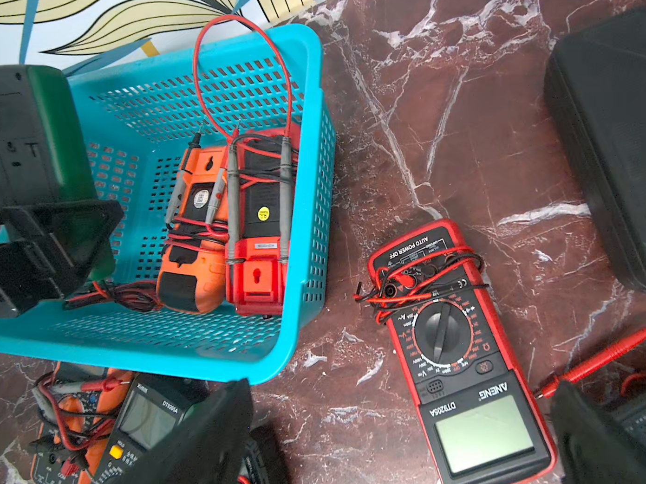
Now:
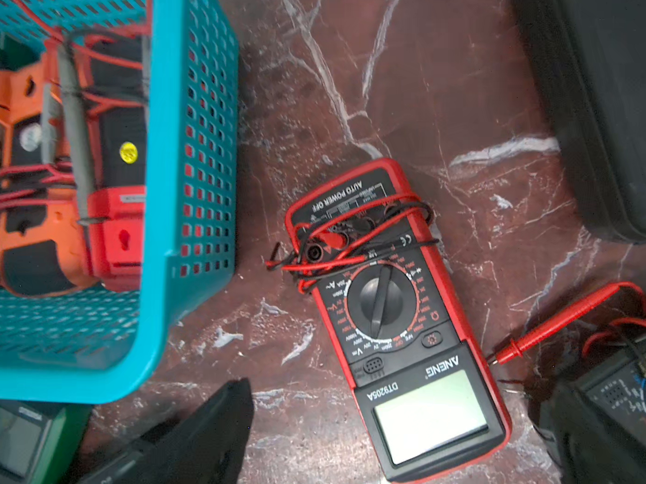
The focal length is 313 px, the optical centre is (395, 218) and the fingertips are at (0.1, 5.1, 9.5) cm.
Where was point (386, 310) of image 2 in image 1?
[446, 340]
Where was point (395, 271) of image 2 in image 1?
[454, 308]
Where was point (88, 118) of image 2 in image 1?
[240, 190]
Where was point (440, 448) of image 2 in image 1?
[493, 464]
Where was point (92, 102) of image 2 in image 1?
[244, 180]
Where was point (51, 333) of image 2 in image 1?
[207, 339]
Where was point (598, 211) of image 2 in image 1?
[624, 265]
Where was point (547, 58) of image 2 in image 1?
[573, 144]
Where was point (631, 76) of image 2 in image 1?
[637, 161]
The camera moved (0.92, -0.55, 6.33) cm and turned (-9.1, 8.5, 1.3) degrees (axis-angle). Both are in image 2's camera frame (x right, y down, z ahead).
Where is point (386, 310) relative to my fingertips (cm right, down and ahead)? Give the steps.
In image 1: (446, 340)
Lens distortion: small, but non-square pixels can throw off triangulation
Depth ≈ 19.9 cm
Right of the camera ≈ -0.6 cm
Down from the camera ≈ 5.5 cm
From the fingertips = (right, down, depth) - fingertips = (-0.6, 5.5, 19.9) - (0.1, 5.1, 9.5) = (-0.7, 0.4, 10.4) cm
If I closed now, would that point be between the fingertips? no
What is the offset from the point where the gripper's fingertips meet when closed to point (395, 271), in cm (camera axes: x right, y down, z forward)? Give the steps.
In image 1: (454, 308)
Lens distortion: small, but non-square pixels can throw off triangulation
Depth ≈ 19.8 cm
Right of the camera ≈ 0.0 cm
Down from the camera ≈ 3.1 cm
From the fingertips = (right, down, depth) - fingertips = (0.0, 3.1, 19.8) - (0.1, 5.1, 9.5) = (-0.1, -2.0, 10.3) cm
If I closed now, would that point be between the fingertips? no
